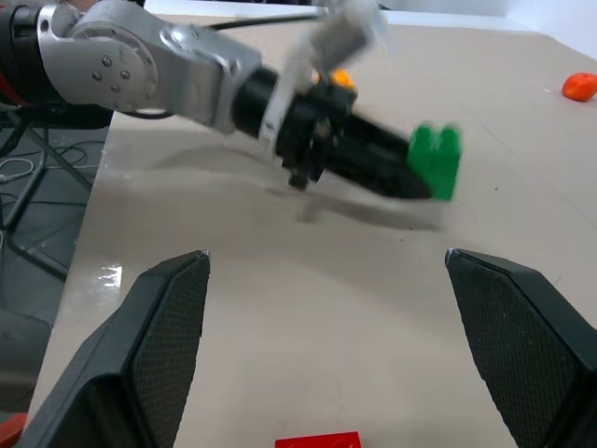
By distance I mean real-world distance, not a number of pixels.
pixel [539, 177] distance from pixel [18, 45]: 16.4 inches.
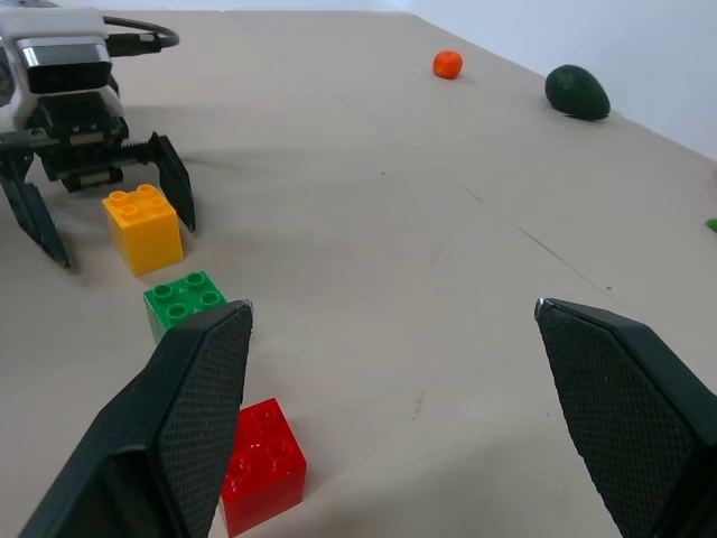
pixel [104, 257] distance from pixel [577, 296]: 11.7 inches.
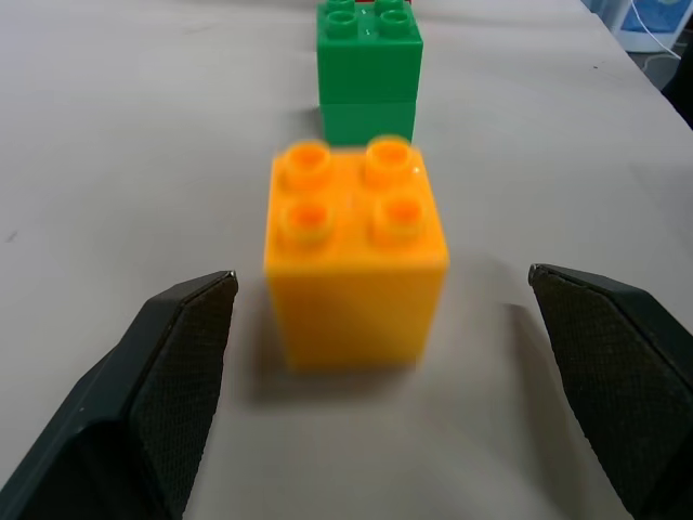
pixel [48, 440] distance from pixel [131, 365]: 0.5 inches.
